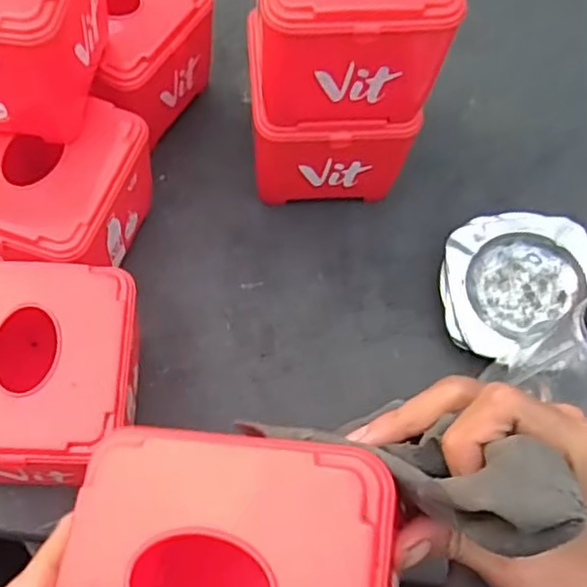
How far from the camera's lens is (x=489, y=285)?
0.527 m

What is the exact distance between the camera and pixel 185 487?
247mm

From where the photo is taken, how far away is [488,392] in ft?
0.806

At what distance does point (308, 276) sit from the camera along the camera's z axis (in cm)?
52.8

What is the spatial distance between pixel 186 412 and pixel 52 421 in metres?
0.123

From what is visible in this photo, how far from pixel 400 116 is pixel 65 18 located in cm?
22.6

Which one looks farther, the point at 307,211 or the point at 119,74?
the point at 307,211

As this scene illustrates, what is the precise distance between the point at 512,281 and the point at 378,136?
15.0 centimetres

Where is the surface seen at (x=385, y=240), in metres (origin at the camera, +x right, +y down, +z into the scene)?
(0.072, -0.040, 0.559)

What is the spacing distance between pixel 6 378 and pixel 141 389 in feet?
0.383

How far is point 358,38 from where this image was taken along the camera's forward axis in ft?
1.366

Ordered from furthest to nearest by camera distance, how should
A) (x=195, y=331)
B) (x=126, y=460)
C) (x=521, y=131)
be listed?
1. (x=521, y=131)
2. (x=195, y=331)
3. (x=126, y=460)

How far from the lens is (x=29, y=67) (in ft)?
1.293

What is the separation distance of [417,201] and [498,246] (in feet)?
0.257

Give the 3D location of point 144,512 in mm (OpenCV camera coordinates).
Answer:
(-57, 84, 244)

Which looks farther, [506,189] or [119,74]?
[506,189]

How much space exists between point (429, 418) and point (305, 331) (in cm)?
25.0

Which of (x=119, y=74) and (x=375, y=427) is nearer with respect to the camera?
(x=375, y=427)

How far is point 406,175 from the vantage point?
1.925 ft

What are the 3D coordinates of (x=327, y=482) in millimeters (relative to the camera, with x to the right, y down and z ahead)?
(12, 68, 236)

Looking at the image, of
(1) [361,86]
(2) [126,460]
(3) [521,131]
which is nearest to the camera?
(2) [126,460]

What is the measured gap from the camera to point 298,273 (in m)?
0.528

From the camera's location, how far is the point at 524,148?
23.93 inches
